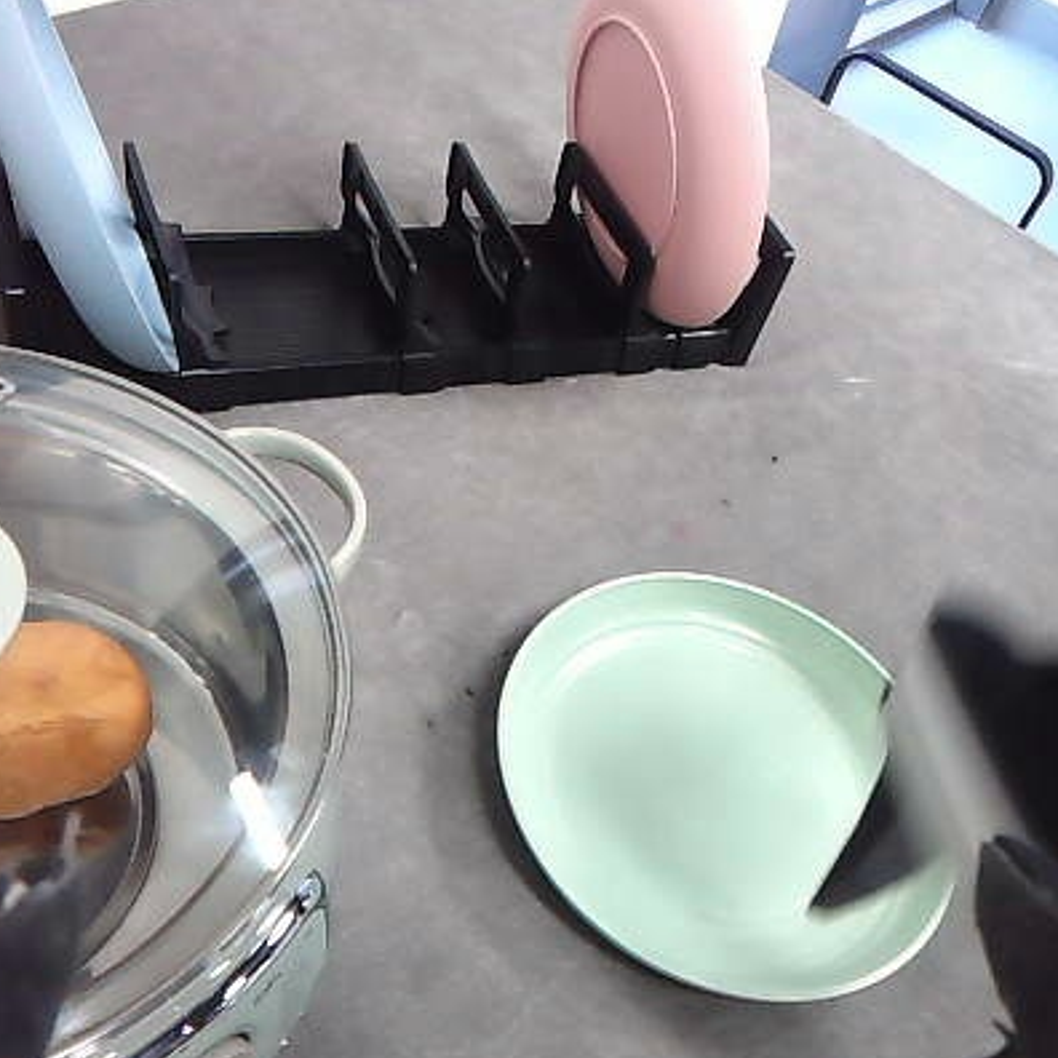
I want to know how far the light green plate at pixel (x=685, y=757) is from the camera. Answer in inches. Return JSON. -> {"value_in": 21.0}
